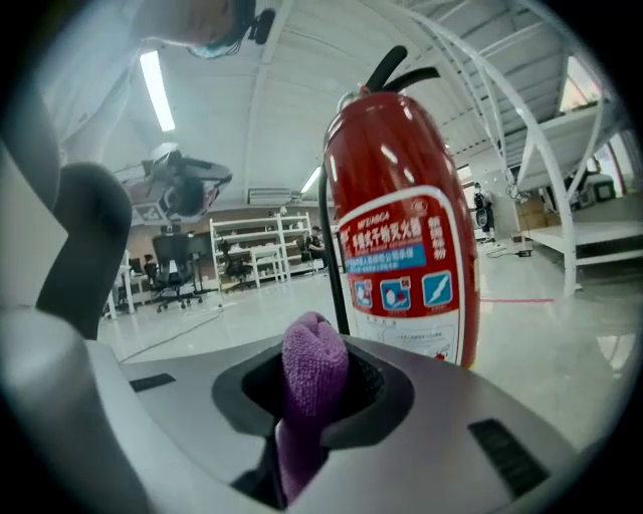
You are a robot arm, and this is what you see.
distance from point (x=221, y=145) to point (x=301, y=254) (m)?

Just about 3.038 metres.

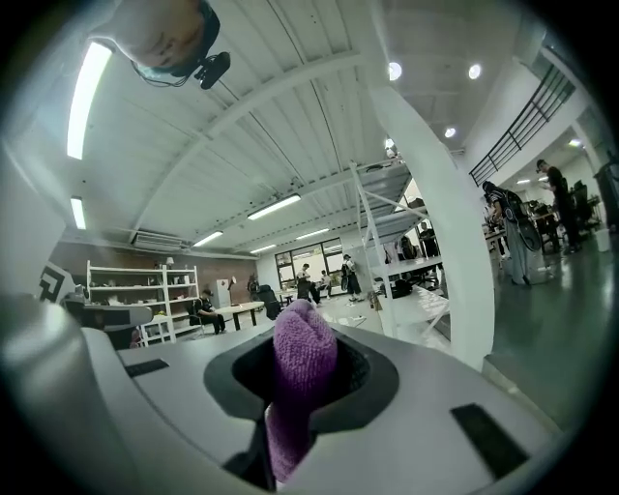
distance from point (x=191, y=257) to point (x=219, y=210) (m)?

Just about 2.680 metres.

